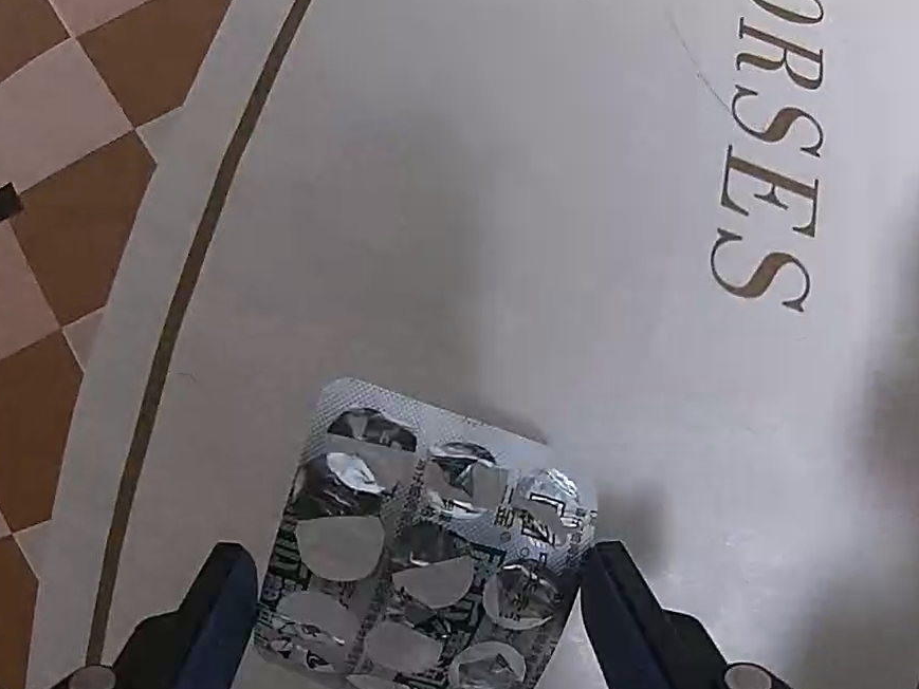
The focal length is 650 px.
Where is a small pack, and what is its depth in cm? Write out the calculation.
Pixel: (428, 564)
Opposite edges: (281, 518), (567, 618)
Apparent size = sqrt((567 - 281)^2 + (618 - 518)^2) = 303 px
Actual size ≈ 5.3 cm
Distance from the camera = focal length * actual size / apparent size = 650 * 5.3 / 303 = 11.4 cm
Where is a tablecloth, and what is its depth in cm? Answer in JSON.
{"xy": [518, 142], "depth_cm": 15.0}
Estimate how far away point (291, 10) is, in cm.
16.1
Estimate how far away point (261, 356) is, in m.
0.15
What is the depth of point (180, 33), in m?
0.16
